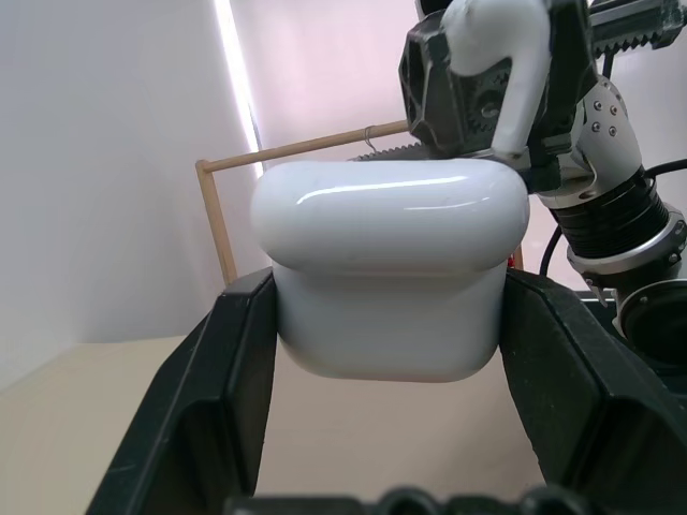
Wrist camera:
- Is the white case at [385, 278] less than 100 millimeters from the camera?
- Yes.
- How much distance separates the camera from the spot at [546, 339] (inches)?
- 2.8 inches.
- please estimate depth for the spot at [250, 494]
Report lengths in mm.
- 71 millimeters.
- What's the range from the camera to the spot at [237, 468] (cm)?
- 6.6 centimeters.
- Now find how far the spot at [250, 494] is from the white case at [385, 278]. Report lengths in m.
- 0.046 meters.
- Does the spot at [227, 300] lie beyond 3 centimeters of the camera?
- Yes.
